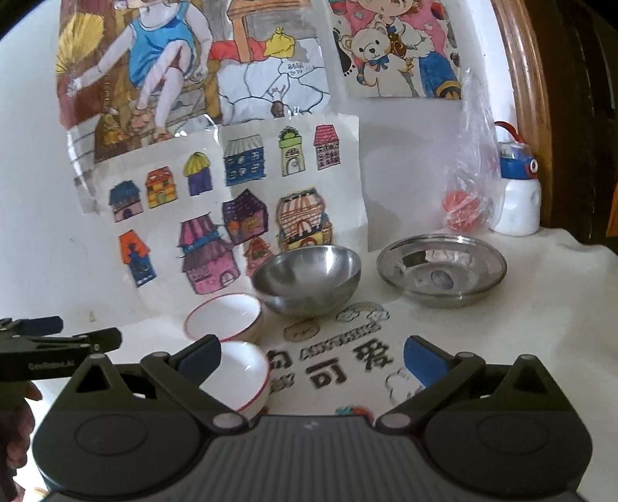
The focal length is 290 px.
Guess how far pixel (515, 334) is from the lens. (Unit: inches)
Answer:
~9.0in
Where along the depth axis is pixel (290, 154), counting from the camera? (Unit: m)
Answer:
~0.369m
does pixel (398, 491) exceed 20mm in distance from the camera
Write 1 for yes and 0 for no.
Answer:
1
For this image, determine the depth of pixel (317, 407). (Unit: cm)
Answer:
~21.5cm
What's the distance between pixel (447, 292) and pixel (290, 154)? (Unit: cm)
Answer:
~26.6cm
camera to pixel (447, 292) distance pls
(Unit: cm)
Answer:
~27.1cm
